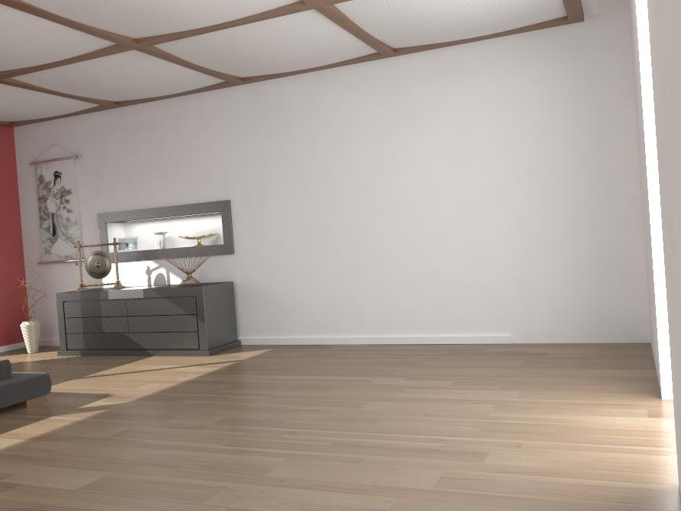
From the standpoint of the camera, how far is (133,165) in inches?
266

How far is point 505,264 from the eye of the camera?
17.7 feet

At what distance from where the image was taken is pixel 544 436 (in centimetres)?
297

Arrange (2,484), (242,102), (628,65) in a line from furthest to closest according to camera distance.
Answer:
(242,102)
(628,65)
(2,484)

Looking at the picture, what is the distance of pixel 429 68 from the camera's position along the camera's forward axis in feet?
18.2

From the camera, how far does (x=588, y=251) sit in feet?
16.9

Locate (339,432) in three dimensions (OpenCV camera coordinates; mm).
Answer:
(-4, 849, 3260)

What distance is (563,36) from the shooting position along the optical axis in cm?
514

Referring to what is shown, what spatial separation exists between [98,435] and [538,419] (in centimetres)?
222

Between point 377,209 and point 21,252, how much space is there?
4154 mm

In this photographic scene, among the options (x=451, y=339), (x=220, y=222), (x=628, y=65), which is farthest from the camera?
(x=220, y=222)

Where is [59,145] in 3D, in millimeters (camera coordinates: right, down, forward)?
(-2978, -1169, 7123)

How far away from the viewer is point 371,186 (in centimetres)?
579

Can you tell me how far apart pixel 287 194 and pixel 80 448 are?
10.8ft

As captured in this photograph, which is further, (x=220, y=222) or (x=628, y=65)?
(x=220, y=222)

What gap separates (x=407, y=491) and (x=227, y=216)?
4.28 m

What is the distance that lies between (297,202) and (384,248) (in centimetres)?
92

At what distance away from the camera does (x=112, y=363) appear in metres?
5.82

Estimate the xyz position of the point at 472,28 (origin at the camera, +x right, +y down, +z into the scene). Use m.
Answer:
(0.92, -1.59, 4.74)

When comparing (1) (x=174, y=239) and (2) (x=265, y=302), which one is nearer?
(2) (x=265, y=302)

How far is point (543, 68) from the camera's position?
5203mm

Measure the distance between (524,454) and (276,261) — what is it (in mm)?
3754
